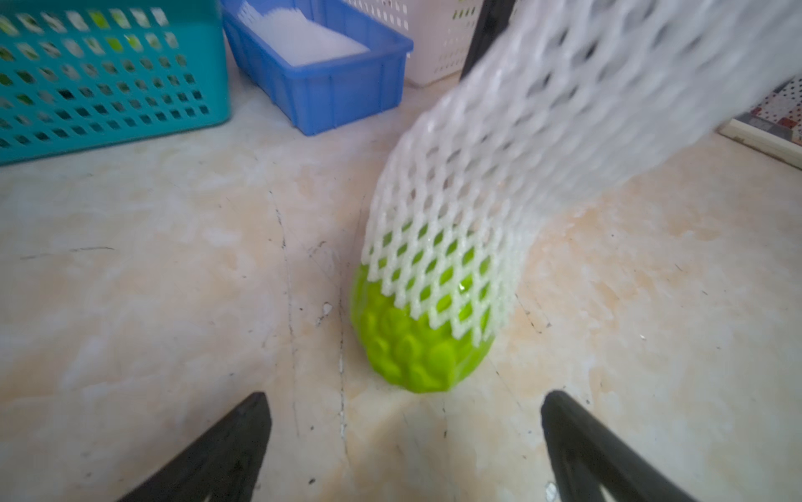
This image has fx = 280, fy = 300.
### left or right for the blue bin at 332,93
left

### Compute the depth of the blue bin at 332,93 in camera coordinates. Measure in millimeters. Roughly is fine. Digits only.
253

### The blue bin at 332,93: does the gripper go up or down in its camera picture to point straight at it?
up

